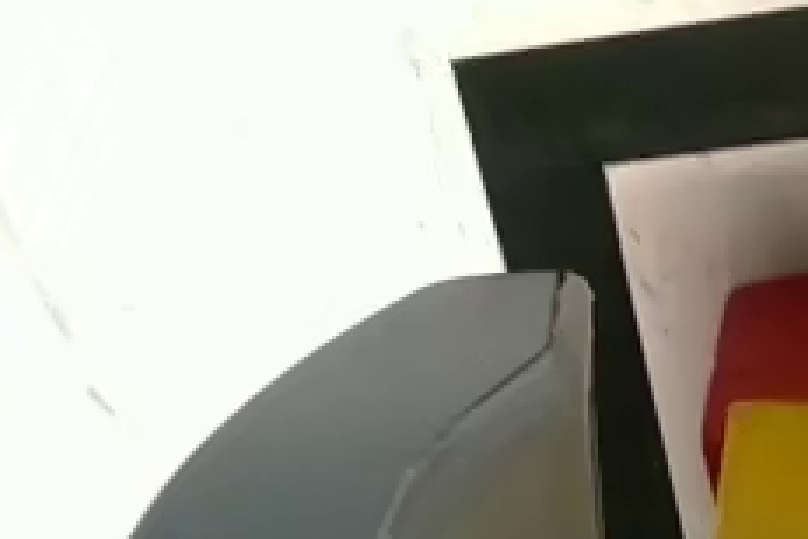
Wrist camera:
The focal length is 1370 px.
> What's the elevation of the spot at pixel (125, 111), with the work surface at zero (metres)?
0.000 m.
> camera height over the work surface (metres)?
0.177 m.
